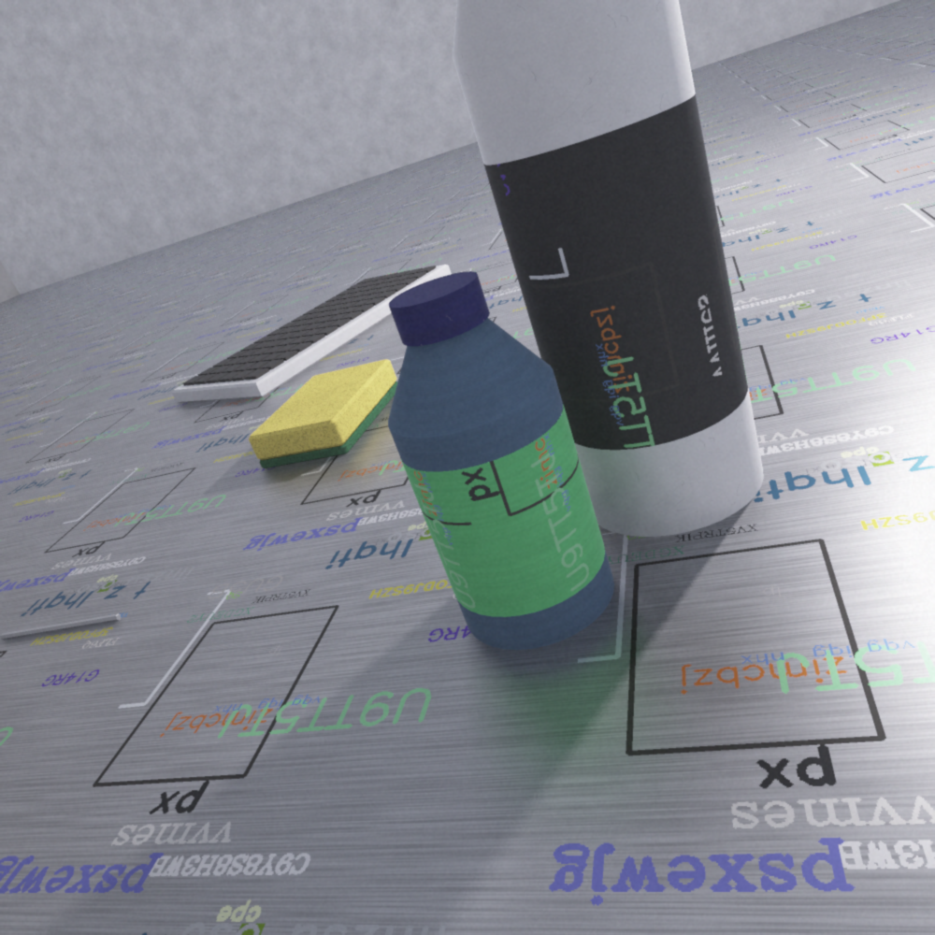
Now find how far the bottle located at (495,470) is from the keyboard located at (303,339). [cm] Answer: 54.9 cm
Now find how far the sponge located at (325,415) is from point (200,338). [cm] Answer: 62.0 cm
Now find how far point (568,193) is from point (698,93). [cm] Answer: 179.3 cm
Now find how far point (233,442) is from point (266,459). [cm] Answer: 8.9 cm
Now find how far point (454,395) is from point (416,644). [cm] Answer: 10.8 cm
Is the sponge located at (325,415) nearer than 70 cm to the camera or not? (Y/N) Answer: Y
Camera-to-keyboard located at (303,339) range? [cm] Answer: 75.6 cm
